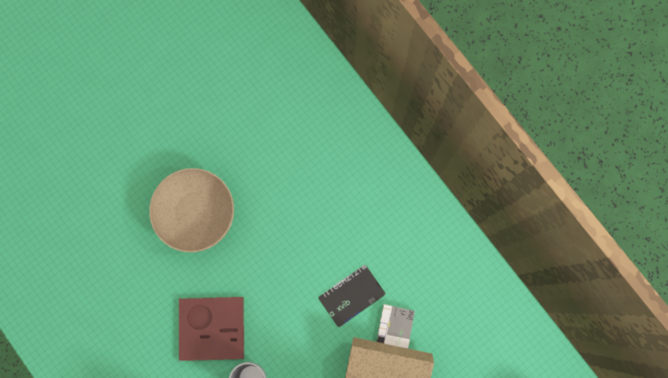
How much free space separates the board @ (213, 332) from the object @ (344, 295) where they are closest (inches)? 4 inches
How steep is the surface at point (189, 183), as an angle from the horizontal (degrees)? 30°
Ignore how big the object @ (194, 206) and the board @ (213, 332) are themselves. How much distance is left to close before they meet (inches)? 3 inches
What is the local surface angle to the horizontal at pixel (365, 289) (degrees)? 0°
